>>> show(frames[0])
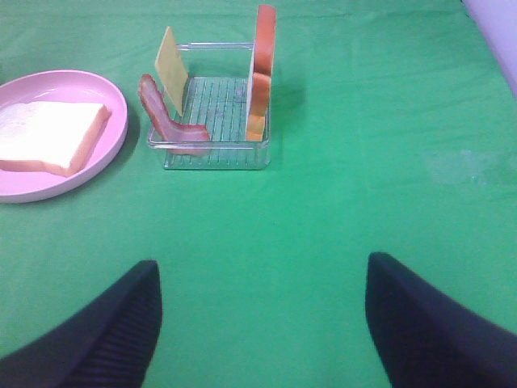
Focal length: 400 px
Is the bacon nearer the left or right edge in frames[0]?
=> left
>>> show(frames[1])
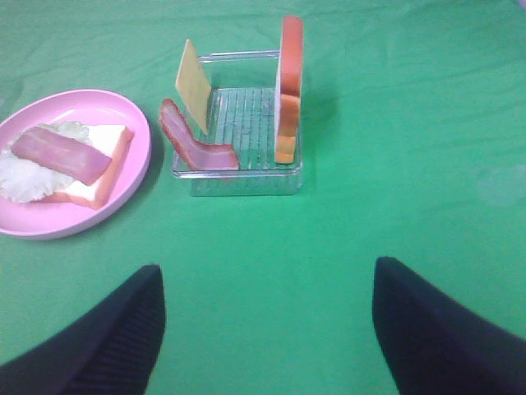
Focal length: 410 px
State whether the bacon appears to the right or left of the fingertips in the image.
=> left
